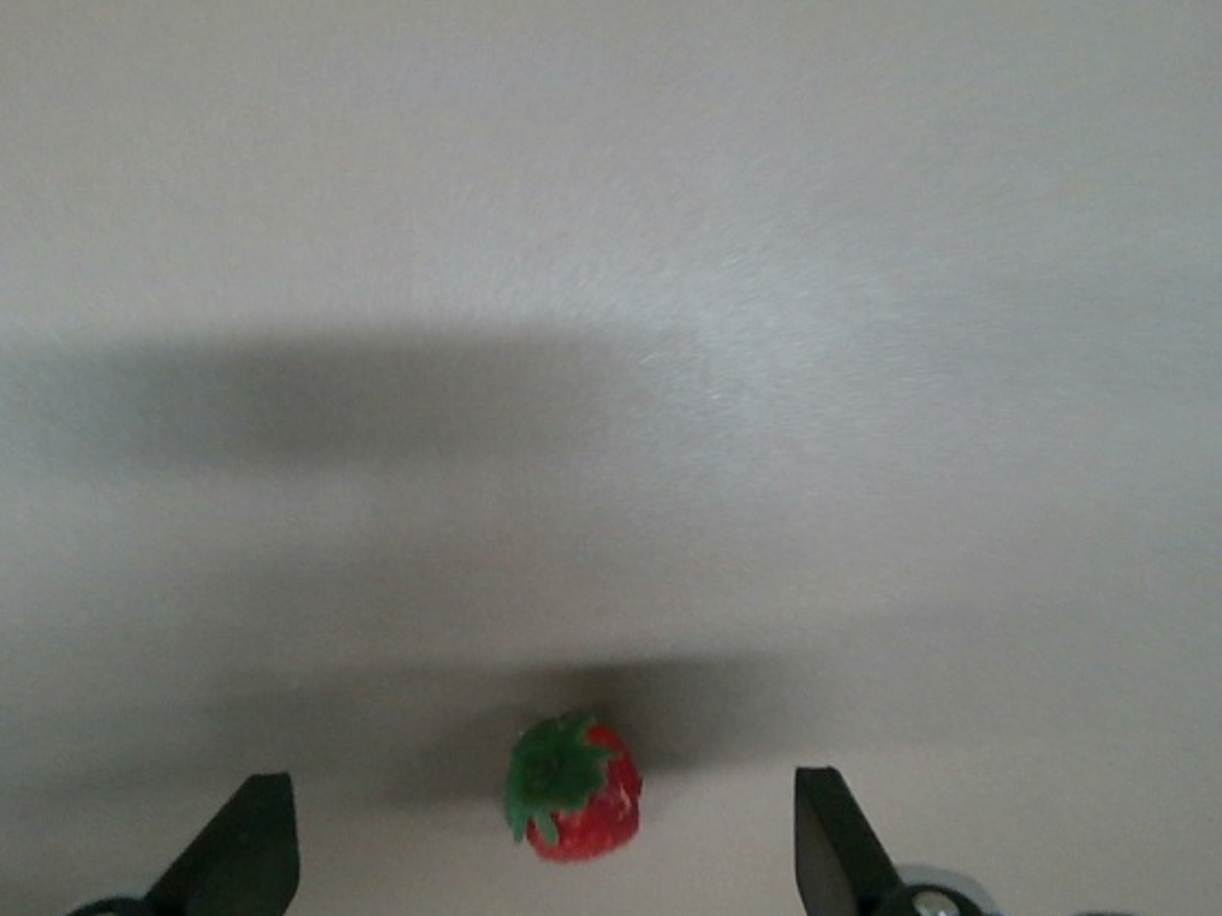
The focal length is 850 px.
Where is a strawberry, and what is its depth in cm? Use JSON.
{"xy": [576, 779], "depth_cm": 19.0}
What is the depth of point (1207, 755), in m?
0.221
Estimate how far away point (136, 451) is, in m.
0.192
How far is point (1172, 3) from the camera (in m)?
0.196
